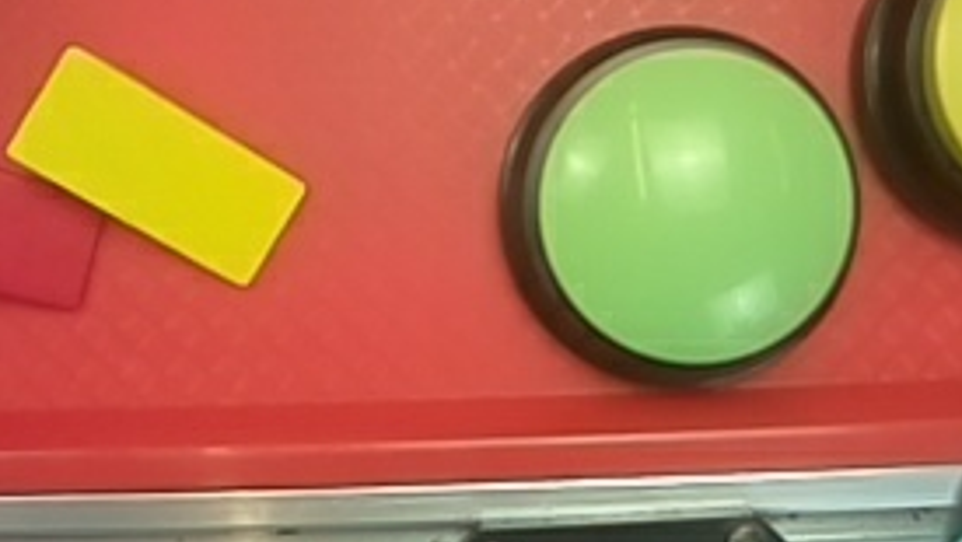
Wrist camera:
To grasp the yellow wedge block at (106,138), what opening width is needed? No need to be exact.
My estimate is 3 centimeters.

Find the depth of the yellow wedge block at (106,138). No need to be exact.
Roughly 27 centimeters.

